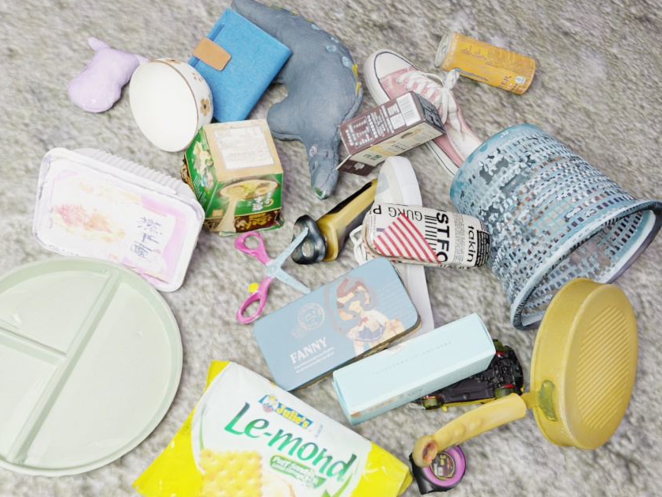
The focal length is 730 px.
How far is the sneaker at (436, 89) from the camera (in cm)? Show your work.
Edges: (377, 50), (477, 147)
Actual size parallel to the image plane ≈ 19.6 cm
Size in pixels = √((477 - 377)² + (147 - 50)²) = 139 px
Distance = focal length × actual size / size in pixels = 730 × 19.6 / 139 = 102.9 cm
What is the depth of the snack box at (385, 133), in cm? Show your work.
Edges: (337, 166), (439, 115)
Actual size parallel to the image plane ≈ 14.3 cm
Size in pixels = √((439 - 337)² + (166 - 115)²) = 114 px
Distance = focal length × actual size / size in pixels = 730 × 14.3 / 114 = 91.6 cm
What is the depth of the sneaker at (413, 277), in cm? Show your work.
Edges: (388, 158), (406, 340)
Actual size parallel to the image plane ≈ 22.3 cm
Size in pixels = √((406 - 388)² + (340 - 158)²) = 183 px
Distance = focal length × actual size / size in pixels = 730 × 22.3 / 183 = 89.0 cm
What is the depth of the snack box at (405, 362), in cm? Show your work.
Edges: (338, 400), (490, 336)
Actual size parallel to the image plane ≈ 18.0 cm
Size in pixels = √((490 - 338)² + (400 - 336)²) = 165 px
Distance = focal length × actual size / size in pixels = 730 × 18.0 / 165 = 79.6 cm
